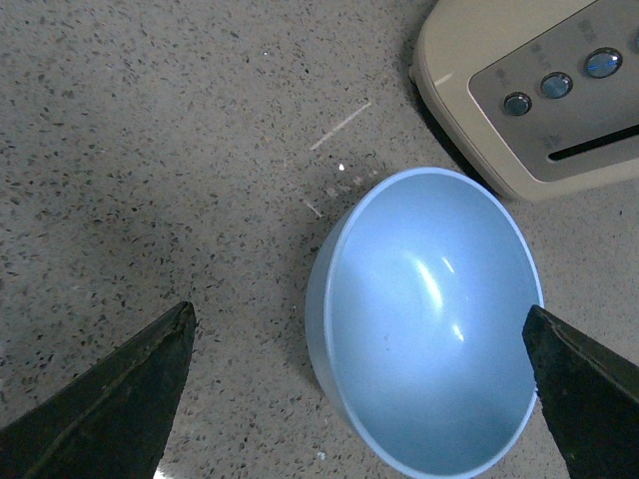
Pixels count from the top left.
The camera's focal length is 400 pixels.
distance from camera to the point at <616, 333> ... 36 cm
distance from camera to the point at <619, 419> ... 7 cm
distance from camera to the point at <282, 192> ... 21 cm
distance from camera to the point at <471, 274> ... 24 cm
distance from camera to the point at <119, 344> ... 15 cm
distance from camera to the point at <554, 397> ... 9 cm
